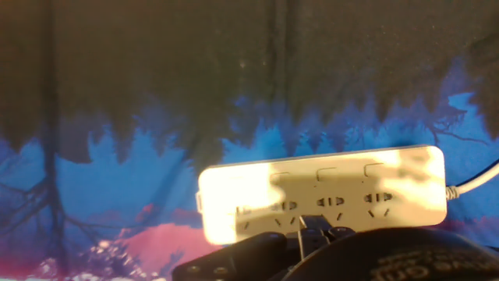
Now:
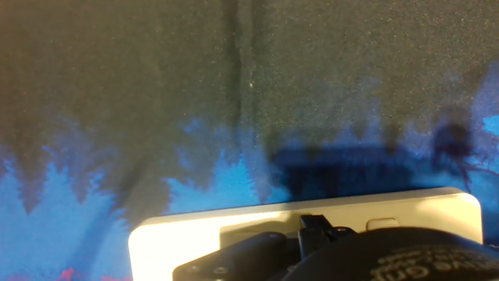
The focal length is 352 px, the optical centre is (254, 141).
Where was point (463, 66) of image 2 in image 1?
[434, 60]
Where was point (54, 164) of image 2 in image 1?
[140, 128]
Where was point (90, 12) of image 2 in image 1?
[169, 19]
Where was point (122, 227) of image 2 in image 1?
[191, 172]
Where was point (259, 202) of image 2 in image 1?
[287, 156]
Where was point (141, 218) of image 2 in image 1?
[204, 166]
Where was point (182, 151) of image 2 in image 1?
[233, 119]
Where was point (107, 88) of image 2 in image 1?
[180, 73]
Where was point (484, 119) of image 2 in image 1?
[449, 97]
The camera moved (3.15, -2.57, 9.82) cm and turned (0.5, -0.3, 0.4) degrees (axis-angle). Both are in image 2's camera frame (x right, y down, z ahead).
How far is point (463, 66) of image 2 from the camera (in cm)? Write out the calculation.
Match in image 1: (434, 60)
Lens distortion: small
Corrected for the turn = (434, 60) rotated by (-0.5, 0.3, -0.4) degrees = (435, 62)
Disparity in x = 435 - 463 = -28 px
Pixels from centre = 435 - 254 = 181 px
Depth = (focal length * move right - pixels from centre * move ahead) / disparity = (352 * 3.15 - 181 * 9.82) / (-28) = (1108.8 - 1777.42) / (-28) = -668.62 / (-28) = 23.9 cm
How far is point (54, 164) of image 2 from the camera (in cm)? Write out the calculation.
Match in image 1: (140, 128)
Lens distortion: small
Corrected for the turn = (140, 128) rotated by (-0.5, 0.3, -0.4) degrees = (142, 132)
Disparity in x = 142 - 54 = 88 px
Pixels from centre = 142 - 254 = -112 px
Depth = (focal length * move right - pixels from centre * move ahead) / disparity = (352 * 3.15 - (-112) * 9.82) / 88 = (1108.8 - (-1099.84)) / 88 = 2208.64 / 88 = 25.1 cm
